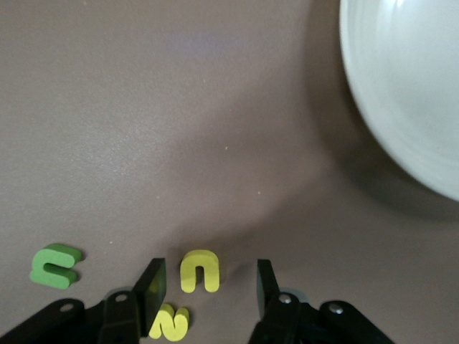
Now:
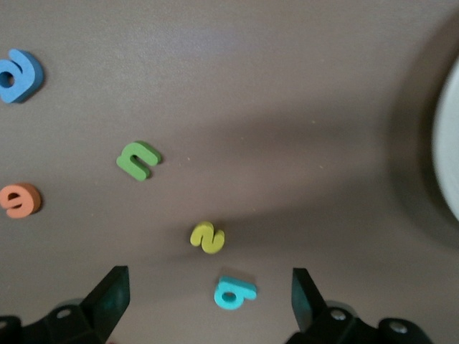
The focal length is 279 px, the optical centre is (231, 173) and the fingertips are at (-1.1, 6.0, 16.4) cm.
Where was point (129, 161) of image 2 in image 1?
[44, 272]
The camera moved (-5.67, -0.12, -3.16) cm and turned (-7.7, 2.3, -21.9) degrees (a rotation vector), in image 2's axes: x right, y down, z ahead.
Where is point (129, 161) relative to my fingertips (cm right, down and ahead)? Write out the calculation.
In image 1: (44, 272)
Lens distortion: small
Without the rotation = (44, 272) rotated by (7.7, -2.3, 21.9) degrees = (15, 156)
Shift in x = 15 - 129 = -114 px
Pixels from centre = 15 - 231 = -216 px
Depth = (focal length * move right - pixels from centre * move ahead) / shift = (279 * (-5.67) - (-216) * (-3.16)) / (-114) = (-1581.93 - 682.56) / (-114) = -2264.49 / (-114) = 19.9 cm
Right of the camera = (x - centre x) * depth / focal length = (129 - 231) * 19.9 / 279 = -7.3 cm
Down from the camera = (y - centre y) * depth / focal length = (161 - 173) * 19.9 / 279 = -0.9 cm
Offset = (right, down, depth) - fingertips = (-7.3, -0.9, 19.9) - (-1.1, 6.0, 16.4) = (-6.2, -6.9, 3.5) cm
Is that point where the fingertips would close? no
